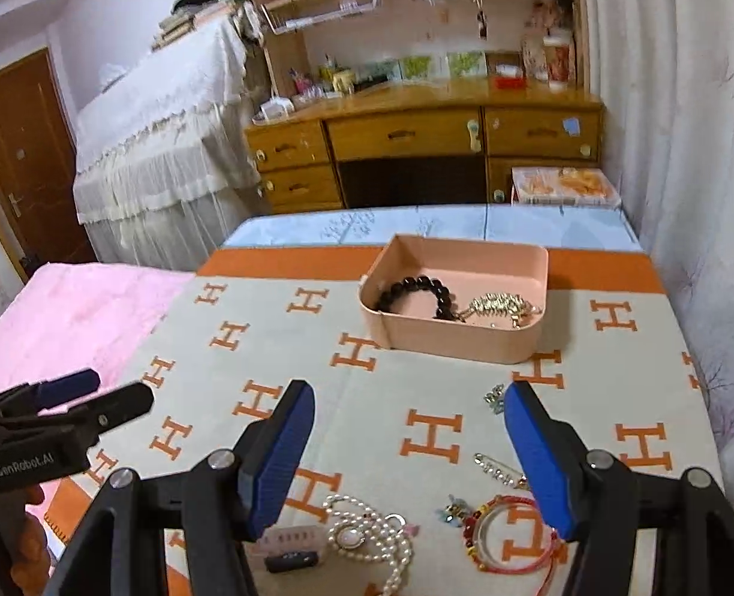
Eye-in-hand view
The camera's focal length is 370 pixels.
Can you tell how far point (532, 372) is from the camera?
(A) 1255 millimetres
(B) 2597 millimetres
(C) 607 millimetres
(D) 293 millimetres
D
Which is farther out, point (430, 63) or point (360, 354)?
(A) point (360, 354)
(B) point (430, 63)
B
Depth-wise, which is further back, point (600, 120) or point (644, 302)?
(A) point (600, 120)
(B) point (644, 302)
A
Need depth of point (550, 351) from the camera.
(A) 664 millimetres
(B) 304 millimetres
B
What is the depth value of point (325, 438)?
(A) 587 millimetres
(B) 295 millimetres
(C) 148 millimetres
B
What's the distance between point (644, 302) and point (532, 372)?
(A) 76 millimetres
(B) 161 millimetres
B
